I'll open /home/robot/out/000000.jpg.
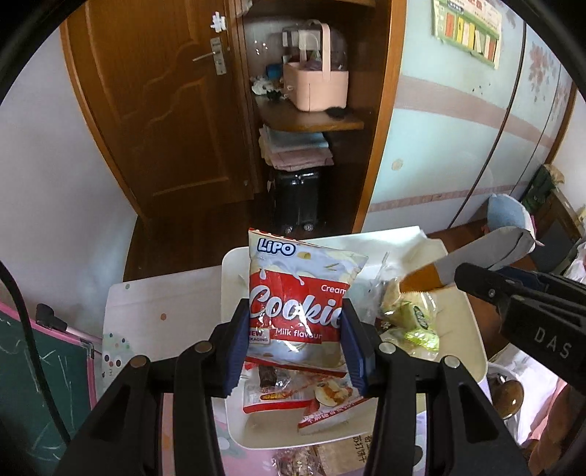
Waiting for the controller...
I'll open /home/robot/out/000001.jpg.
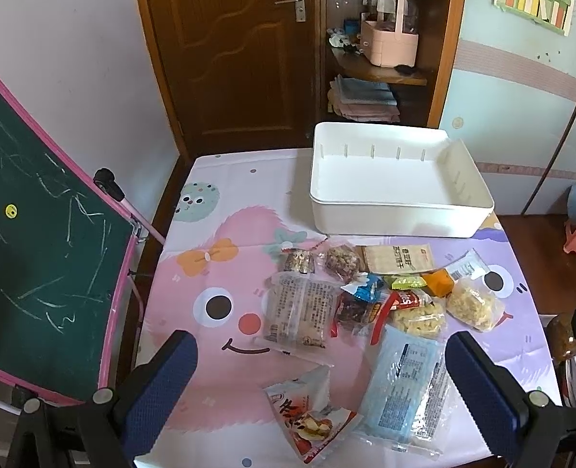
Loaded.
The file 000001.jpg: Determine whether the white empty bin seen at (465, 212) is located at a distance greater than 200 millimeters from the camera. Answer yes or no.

Yes.

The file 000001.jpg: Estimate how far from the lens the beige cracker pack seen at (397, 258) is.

Around 454 millimeters.

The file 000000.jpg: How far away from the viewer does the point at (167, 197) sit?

Around 1248 millimeters.

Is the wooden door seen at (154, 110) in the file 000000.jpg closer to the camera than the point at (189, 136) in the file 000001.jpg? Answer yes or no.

Yes.

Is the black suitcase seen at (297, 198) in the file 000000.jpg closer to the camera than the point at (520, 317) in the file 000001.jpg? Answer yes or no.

No.

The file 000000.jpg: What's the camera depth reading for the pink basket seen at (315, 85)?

Around 560 millimeters.

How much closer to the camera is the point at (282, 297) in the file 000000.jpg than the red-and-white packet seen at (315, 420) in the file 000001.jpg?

183 millimeters.

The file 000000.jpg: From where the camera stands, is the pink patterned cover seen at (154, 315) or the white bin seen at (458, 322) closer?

The white bin.

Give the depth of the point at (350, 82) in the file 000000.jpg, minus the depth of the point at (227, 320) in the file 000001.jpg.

134 millimeters.

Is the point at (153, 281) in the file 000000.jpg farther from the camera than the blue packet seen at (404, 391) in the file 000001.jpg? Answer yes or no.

Yes.

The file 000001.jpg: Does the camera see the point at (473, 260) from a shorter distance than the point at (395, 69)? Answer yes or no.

Yes.

